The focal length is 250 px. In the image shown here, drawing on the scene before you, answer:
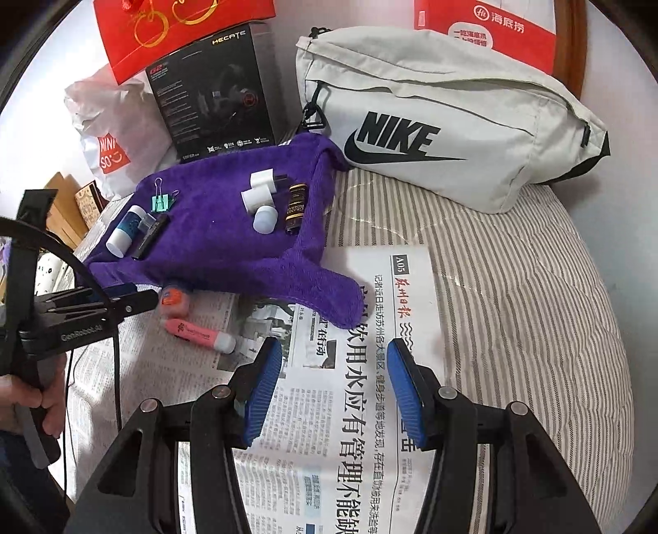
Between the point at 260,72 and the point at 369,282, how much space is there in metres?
0.355

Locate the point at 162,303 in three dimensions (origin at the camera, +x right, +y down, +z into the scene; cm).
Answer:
(-16.4, 2.3, 20.0)

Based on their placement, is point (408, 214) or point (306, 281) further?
point (408, 214)

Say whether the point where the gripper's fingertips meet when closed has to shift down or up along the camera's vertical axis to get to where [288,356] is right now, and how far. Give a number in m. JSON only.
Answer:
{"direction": "down", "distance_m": 0.022}

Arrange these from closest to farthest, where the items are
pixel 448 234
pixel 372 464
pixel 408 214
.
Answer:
pixel 372 464 → pixel 448 234 → pixel 408 214

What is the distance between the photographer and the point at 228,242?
0.834 feet

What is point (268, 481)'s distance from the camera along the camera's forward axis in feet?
0.406

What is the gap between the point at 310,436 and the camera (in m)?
0.144

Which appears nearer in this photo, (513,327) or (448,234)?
(513,327)

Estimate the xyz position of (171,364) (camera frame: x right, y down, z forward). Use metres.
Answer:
(-0.146, 0.076, 0.184)

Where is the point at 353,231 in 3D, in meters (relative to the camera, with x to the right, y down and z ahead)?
(0.019, -0.048, 0.251)

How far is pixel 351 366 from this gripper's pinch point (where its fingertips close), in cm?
5.3

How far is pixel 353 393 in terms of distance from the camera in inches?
6.38

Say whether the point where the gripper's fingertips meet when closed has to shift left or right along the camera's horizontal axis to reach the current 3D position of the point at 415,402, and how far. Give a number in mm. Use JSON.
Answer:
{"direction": "right", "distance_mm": 26}

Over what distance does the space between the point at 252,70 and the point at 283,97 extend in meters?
0.122

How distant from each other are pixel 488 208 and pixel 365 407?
24.9cm

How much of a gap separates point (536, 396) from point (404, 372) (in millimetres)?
157

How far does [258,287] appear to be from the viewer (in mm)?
202

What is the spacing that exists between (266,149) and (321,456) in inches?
13.93

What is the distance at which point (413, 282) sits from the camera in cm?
20.1

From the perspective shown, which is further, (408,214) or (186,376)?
(408,214)

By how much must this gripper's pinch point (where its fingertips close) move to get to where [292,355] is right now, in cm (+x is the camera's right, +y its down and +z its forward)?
(-3.3, 2.1, 5.5)

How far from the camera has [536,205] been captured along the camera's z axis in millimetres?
262

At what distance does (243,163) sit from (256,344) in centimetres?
26.5

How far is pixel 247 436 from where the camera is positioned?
64mm

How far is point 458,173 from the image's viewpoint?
0.228 m

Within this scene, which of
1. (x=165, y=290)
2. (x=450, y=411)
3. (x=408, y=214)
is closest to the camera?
(x=450, y=411)
